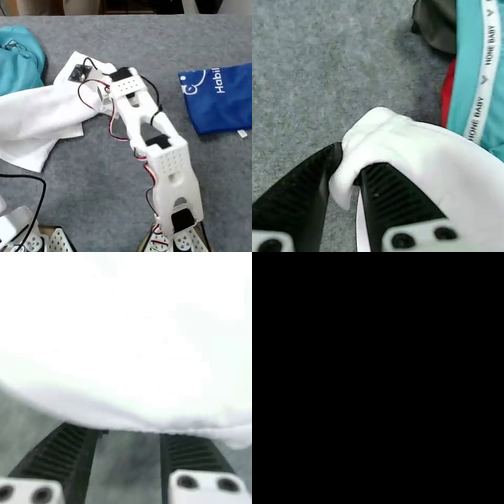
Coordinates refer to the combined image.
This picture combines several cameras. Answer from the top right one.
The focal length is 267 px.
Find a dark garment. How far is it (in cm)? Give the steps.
Pixel: (436, 19)
Edges: (412, 18), (455, 17)
Span in pixels = sqrt((455 - 412)^2 + (18 - 17)^2) = 43 px
Physical span ≈ 3.0 cm
Distance = focal length * physical span / span in pixels = 267 * 3.0 / 43 = 18.6 cm
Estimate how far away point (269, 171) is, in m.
0.21
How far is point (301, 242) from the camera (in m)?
0.08
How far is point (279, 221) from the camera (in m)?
0.08
